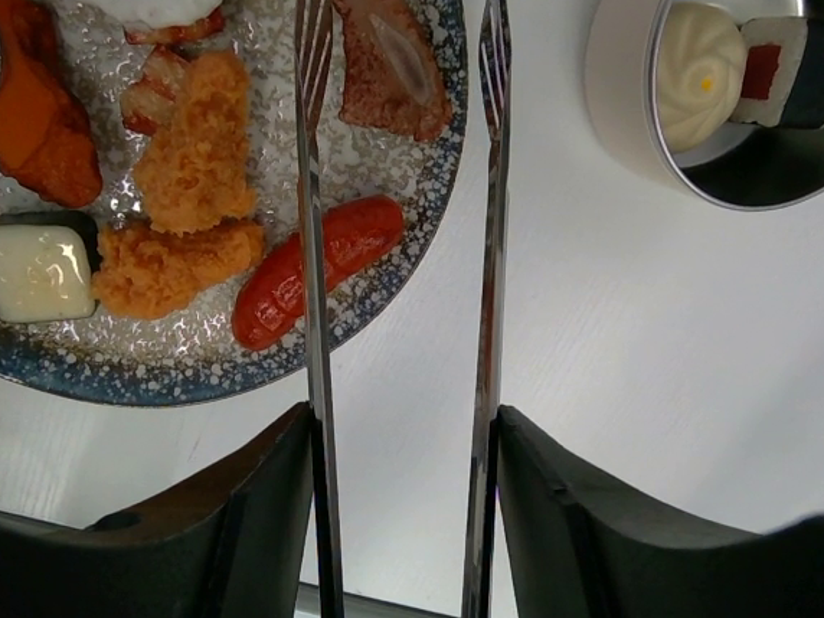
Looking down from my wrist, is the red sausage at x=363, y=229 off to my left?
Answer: Yes
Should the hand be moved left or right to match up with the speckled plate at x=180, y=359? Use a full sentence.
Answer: With the gripper as reference, the speckled plate at x=180, y=359 sits to the left.
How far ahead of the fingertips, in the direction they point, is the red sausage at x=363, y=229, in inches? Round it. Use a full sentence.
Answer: Counting only the direction the gripper points, the red sausage at x=363, y=229 is ahead of the jaw tips by 4 in.
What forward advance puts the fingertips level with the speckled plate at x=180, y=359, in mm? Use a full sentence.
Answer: The approach depth from the fingertips to the speckled plate at x=180, y=359 is about 87 mm.
